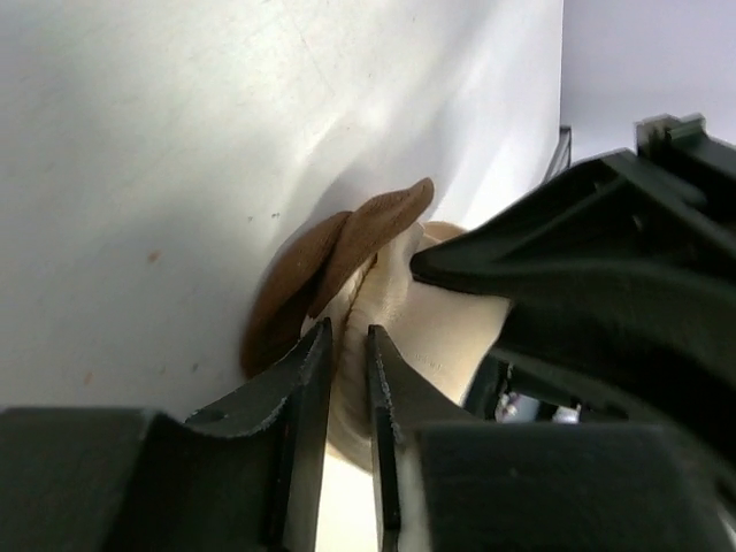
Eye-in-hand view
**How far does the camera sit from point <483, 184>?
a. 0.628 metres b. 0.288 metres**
b

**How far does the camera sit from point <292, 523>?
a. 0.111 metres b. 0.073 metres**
b

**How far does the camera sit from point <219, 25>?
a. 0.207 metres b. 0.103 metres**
b

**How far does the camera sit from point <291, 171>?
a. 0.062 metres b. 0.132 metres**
b

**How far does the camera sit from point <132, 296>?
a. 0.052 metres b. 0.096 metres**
b

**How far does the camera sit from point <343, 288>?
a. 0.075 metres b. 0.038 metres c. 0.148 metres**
c

